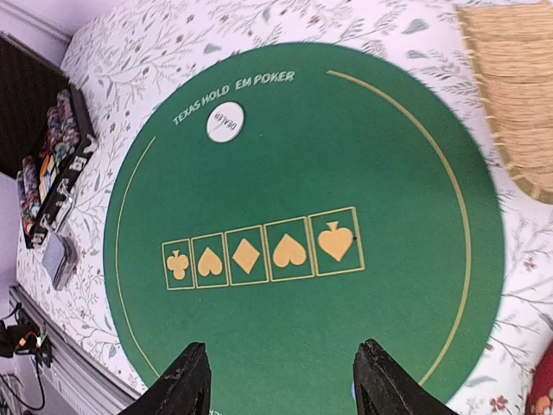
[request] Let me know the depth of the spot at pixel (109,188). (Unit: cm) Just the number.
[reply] 39.2
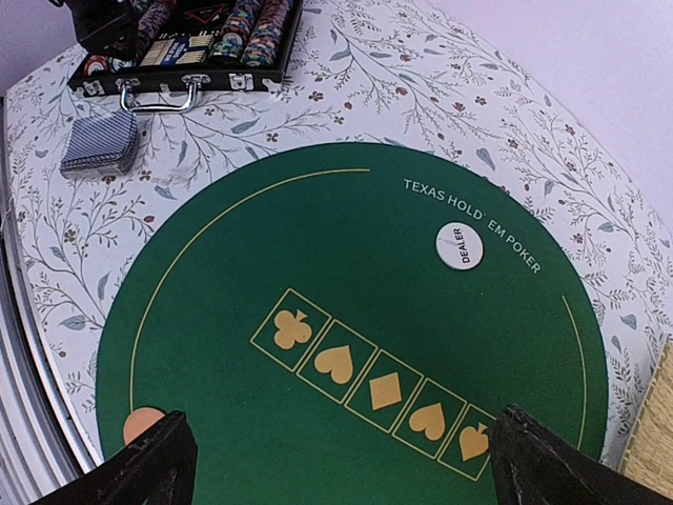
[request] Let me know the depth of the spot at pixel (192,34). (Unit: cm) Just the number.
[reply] 40.2
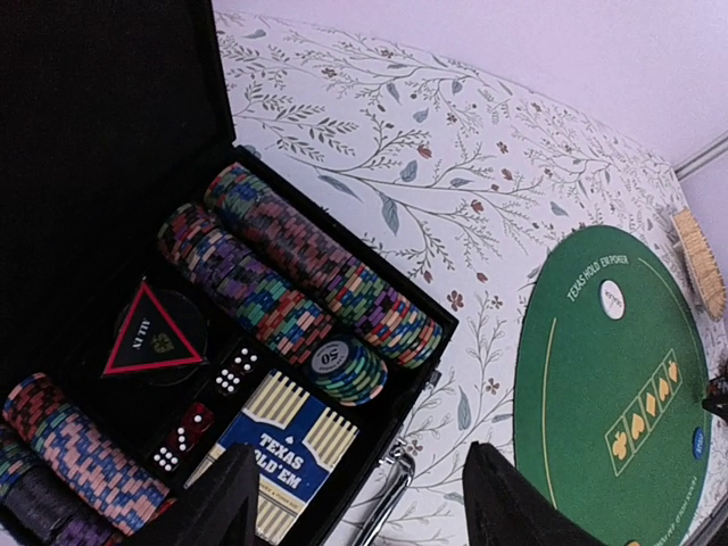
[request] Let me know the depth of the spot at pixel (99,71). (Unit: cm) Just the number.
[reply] 14.3
